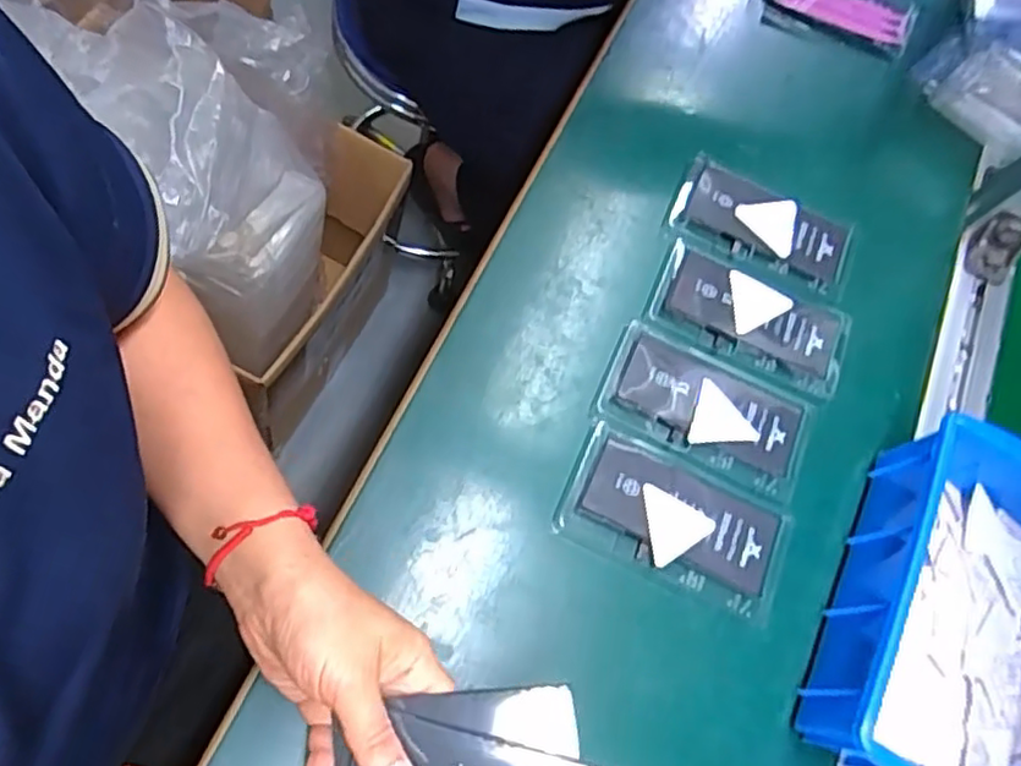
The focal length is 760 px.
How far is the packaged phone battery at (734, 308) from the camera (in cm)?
50.3
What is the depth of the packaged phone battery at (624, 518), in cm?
44.1
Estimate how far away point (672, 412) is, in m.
0.47
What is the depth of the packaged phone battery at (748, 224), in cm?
52.8
